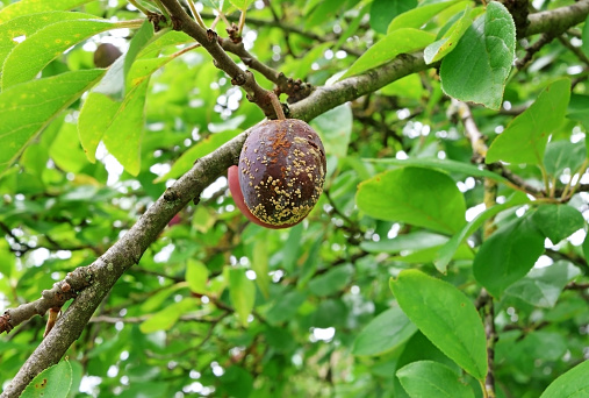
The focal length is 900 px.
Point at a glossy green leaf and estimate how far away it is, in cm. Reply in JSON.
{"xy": [444, 166], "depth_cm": 38.6}
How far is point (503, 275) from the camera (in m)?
0.390
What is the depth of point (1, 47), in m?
0.341
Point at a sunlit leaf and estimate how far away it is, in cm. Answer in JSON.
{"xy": [444, 318], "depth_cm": 35.1}
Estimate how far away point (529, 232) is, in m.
0.397
